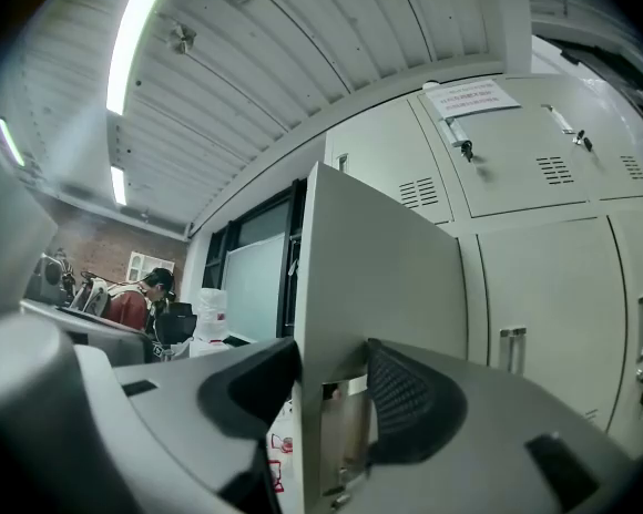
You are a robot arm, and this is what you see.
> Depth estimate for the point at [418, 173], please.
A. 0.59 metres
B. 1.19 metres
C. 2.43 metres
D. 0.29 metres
D
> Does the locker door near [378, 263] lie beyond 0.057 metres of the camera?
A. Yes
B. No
A
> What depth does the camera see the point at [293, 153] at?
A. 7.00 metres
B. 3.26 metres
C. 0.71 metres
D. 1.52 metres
D
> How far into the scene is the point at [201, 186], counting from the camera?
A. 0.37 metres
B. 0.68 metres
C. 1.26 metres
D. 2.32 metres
D
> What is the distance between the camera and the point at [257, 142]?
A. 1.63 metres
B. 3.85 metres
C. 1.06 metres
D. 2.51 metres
A
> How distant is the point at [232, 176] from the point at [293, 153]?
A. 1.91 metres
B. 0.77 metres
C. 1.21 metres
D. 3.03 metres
C
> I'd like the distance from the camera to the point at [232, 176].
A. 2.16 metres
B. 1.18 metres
A
